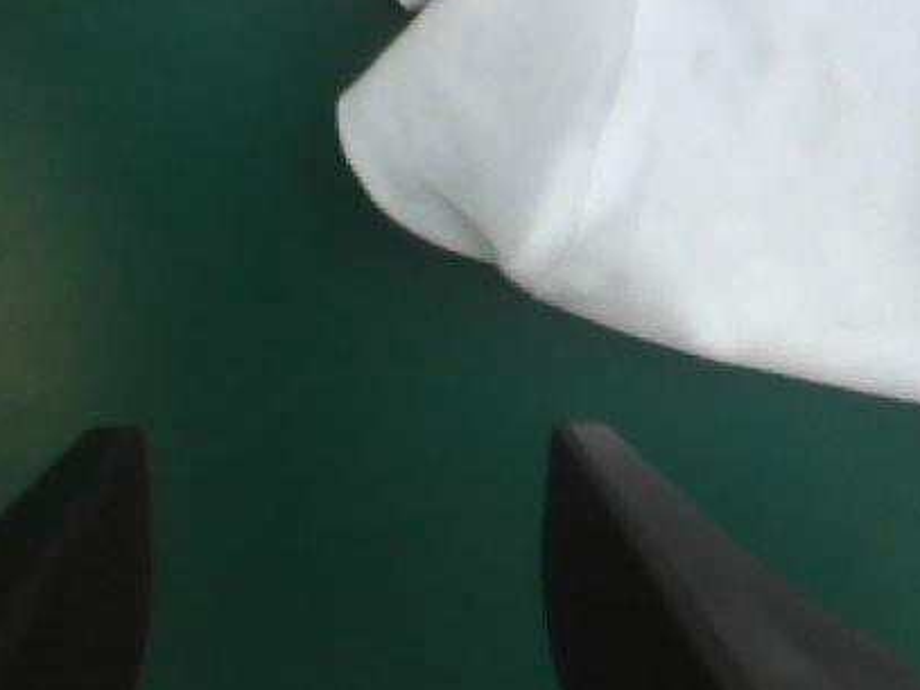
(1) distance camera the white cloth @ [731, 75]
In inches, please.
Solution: approx. 8.2 in
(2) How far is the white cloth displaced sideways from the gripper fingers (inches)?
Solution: right: 2.8 in
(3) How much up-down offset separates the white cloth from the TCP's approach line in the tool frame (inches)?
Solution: up: 0.9 in
